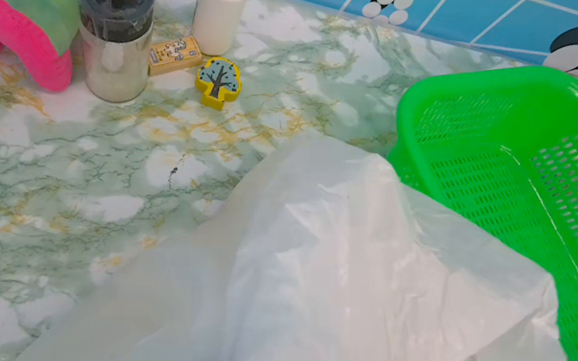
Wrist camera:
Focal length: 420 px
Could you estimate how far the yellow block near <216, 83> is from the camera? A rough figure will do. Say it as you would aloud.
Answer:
forty-four centimetres
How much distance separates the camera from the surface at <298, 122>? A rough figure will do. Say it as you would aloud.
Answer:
forty-eight centimetres
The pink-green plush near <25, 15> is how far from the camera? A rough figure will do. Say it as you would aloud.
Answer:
thirty-two centimetres
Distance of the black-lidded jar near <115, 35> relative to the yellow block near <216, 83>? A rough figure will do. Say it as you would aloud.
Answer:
thirteen centimetres
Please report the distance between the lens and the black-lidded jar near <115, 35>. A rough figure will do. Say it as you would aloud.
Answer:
thirty-two centimetres
